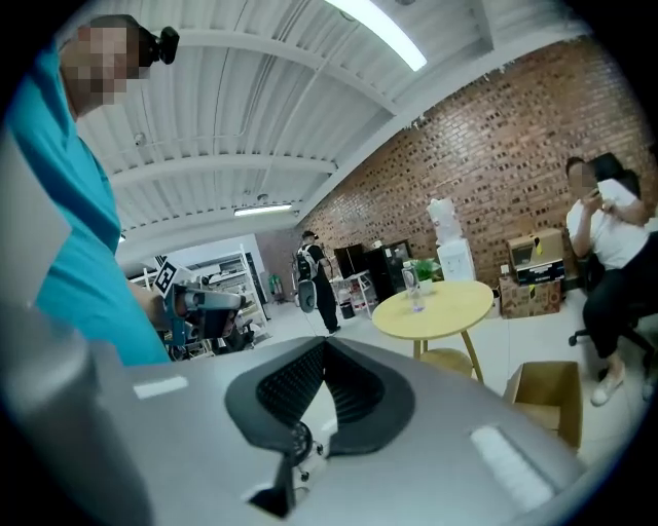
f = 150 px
Distance between the spot at (322, 295) and the spot at (379, 376) please
[A] 1786mm
[B] 2592mm
[C] 1231mm
=> B
Quick sanity check: the spot at (322, 295) more than 1600mm out from the camera?
[A] Yes
[B] No
=> A
what depth is the spot at (343, 390) at
[A] 40mm
[B] 19mm
[C] 82mm
=> C
What is the direct line distance between the spot at (343, 390) and the spot at (299, 380)?
[A] 32mm
[B] 16mm
[C] 64mm
=> A
